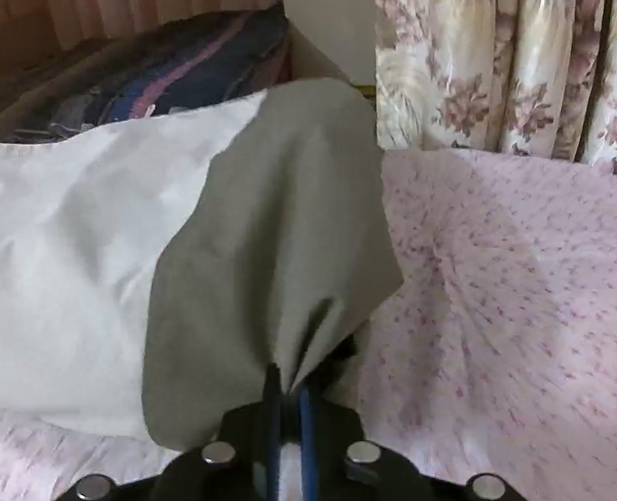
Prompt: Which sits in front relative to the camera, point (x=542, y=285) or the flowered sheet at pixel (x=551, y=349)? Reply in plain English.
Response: In the comparison between point (x=542, y=285) and the flowered sheet at pixel (x=551, y=349), the closer to the camera is the flowered sheet at pixel (x=551, y=349).

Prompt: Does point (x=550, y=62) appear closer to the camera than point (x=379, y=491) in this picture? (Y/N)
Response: N.

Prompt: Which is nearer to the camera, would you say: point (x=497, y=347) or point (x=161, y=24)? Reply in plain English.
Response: Of point (x=497, y=347) and point (x=161, y=24), the lower depth value goes to point (x=497, y=347).

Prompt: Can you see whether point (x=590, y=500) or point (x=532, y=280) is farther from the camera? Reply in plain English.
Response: Between point (x=532, y=280) and point (x=590, y=500), the one that lies farther from the camera is point (x=532, y=280).

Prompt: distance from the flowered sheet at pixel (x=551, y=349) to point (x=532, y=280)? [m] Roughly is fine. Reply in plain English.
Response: From the flowered sheet at pixel (x=551, y=349) to point (x=532, y=280) it is 0.06 meters.

